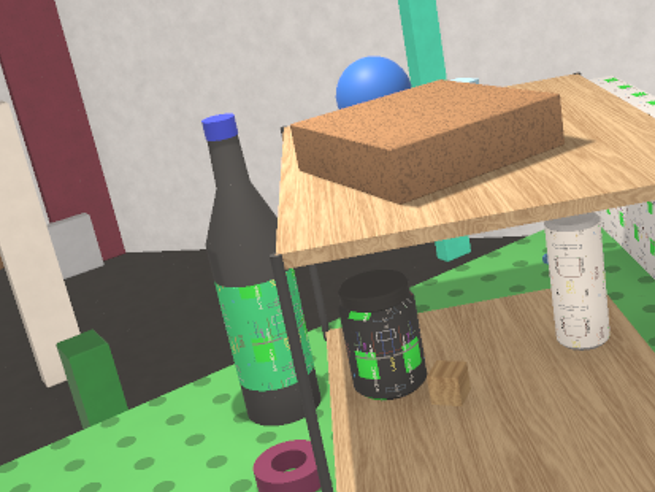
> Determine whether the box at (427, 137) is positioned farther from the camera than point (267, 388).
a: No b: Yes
a: No
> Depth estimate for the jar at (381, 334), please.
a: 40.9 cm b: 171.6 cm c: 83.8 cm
c: 83.8 cm
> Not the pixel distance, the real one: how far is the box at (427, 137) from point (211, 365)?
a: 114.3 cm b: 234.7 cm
b: 234.7 cm
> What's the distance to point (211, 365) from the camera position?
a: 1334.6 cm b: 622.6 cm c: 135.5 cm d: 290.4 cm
d: 290.4 cm
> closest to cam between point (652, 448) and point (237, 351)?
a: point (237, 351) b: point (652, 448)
b: point (652, 448)
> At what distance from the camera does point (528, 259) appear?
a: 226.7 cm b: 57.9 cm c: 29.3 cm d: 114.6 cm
d: 114.6 cm
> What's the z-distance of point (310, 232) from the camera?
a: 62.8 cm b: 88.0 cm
a: 62.8 cm
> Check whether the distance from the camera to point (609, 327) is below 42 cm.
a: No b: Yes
a: No
